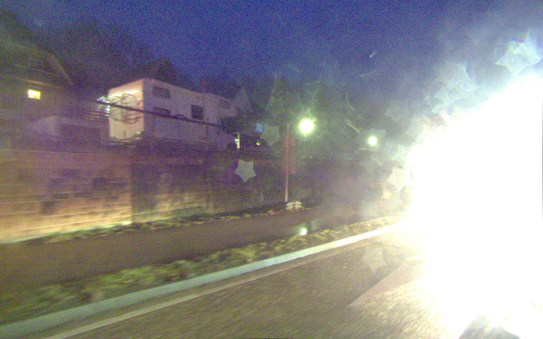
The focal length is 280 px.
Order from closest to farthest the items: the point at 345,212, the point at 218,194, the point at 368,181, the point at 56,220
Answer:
the point at 56,220
the point at 345,212
the point at 218,194
the point at 368,181

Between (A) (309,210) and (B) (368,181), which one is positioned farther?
(B) (368,181)

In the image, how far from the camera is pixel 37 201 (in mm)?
5341

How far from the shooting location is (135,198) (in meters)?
7.09

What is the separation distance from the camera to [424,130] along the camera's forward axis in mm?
21200

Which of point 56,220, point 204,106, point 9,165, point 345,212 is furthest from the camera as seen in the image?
point 204,106

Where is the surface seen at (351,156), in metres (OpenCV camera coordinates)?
(7.62, -0.82, 25.53)

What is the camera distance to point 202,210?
8.97 m

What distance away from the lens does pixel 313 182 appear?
1700 cm

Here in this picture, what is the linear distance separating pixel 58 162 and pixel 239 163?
6138mm

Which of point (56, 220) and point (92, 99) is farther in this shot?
point (92, 99)

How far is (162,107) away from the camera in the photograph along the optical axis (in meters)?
10.6

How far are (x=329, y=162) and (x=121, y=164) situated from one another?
1520 cm

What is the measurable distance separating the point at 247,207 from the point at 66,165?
21.2ft

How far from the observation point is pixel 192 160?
884cm

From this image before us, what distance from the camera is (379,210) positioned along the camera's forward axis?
9.30m

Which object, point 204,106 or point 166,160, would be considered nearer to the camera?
point 166,160

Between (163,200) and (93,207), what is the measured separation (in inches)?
72.2

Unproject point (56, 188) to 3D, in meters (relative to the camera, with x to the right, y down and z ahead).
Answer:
(-4.22, 0.44, 5.61)

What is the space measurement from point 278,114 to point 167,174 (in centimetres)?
4204

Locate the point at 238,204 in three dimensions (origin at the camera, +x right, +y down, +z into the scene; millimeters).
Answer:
(-1094, 1375, 10570)

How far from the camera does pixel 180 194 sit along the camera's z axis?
8.30 m

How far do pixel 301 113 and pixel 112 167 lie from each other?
66.9 meters
